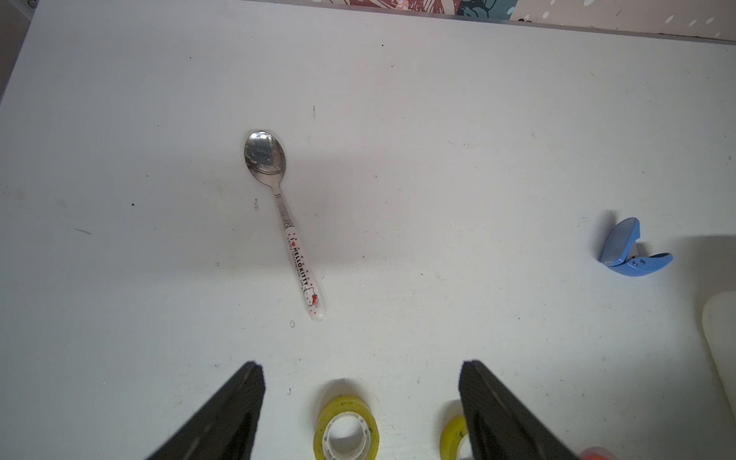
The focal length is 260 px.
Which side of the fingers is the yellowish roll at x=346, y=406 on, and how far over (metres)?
left by 0.013 metres

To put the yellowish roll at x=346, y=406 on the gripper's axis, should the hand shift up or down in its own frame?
down

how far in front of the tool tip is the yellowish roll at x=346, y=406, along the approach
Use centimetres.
around 5.7 centimetres

